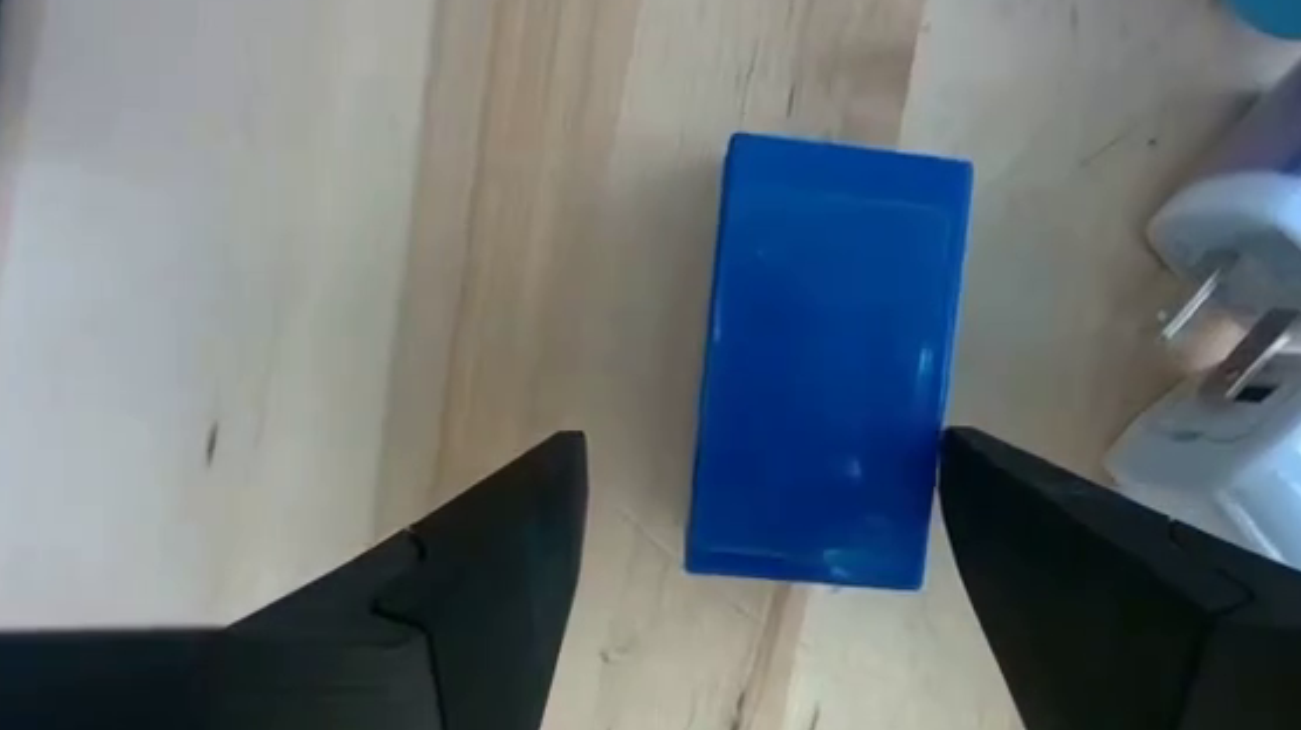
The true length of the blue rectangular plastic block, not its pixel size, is 6 centimetres.
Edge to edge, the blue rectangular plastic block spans 3 centimetres.
